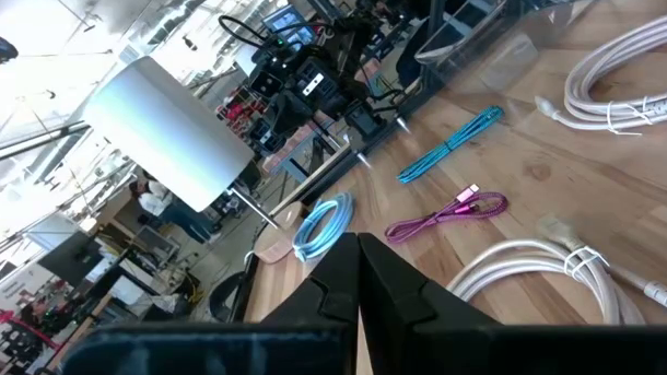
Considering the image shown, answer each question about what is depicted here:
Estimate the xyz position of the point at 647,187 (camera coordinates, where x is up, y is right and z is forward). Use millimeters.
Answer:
(0, 226, 252)

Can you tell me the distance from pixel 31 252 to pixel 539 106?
4.49 metres

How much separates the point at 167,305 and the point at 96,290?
2.373 feet

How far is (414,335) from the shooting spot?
0.198 feet

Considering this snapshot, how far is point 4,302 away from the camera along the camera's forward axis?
302.9 cm

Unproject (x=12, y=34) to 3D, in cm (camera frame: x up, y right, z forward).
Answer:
(136.8, -286.8, 315.4)

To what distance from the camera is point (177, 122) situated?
585 mm

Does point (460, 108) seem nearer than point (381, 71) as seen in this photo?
Yes

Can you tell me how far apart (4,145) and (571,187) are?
492.0 centimetres

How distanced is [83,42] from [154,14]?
0.79 m

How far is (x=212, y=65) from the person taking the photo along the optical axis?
13.570 ft

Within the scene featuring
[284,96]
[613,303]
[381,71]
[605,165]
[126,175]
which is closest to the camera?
[613,303]

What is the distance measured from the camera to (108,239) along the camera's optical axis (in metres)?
4.13

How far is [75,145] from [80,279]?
1.63 m

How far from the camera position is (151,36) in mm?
4028

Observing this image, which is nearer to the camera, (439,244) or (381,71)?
(439,244)

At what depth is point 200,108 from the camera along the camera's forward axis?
0.62 meters

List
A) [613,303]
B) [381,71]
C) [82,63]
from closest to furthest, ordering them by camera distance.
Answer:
[613,303] < [381,71] < [82,63]

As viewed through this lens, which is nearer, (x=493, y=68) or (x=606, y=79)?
(x=606, y=79)

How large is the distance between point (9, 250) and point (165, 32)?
2.74m

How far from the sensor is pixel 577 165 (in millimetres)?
312

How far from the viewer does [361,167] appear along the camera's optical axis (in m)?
0.72

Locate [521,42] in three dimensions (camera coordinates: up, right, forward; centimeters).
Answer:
(24.1, 31.0, 58.5)
